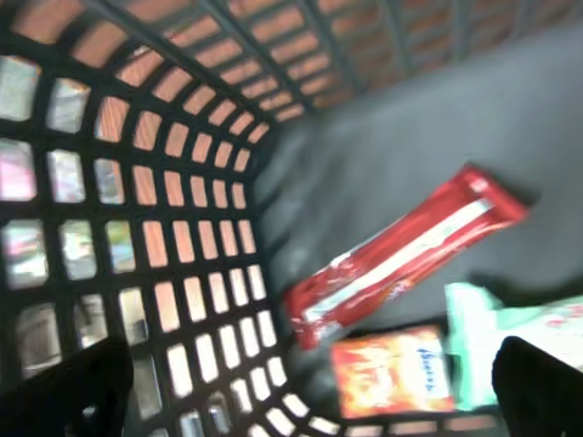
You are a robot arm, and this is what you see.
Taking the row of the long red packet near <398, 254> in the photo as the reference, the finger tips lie below it.
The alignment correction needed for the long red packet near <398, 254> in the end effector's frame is 0.058 m right and 0.062 m down.
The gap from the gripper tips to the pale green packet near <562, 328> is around 0.193 m.
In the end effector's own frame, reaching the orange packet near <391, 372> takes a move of 0.053 m right, 0.131 m down and 0.117 m forward.
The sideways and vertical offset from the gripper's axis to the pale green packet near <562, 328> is 0.143 m right and 0.081 m down.
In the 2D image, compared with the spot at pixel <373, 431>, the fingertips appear higher.
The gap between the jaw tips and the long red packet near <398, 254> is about 0.174 m.
